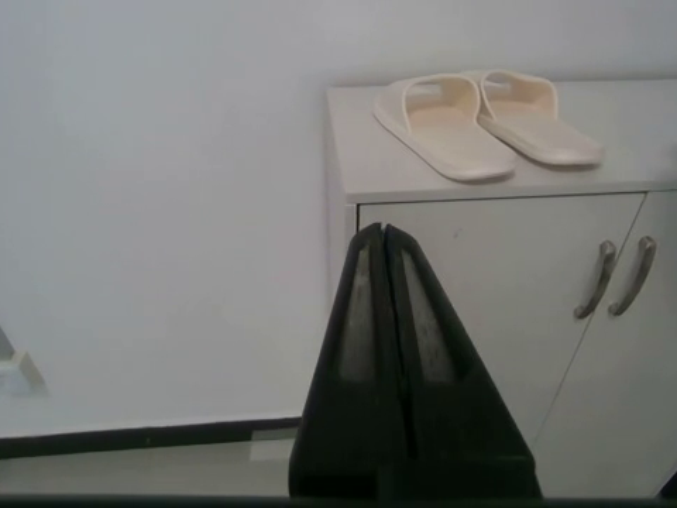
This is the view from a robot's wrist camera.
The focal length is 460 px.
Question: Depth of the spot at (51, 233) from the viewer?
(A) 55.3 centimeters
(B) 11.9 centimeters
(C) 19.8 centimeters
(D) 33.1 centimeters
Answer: (A)

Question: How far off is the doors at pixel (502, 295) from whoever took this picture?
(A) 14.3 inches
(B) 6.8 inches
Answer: (A)

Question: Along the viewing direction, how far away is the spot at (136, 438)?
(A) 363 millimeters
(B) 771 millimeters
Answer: (B)

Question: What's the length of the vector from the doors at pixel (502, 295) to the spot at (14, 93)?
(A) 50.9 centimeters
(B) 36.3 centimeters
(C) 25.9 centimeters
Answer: (A)

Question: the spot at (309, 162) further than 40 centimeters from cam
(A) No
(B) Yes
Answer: (B)

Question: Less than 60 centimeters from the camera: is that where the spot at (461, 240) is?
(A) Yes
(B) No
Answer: (A)

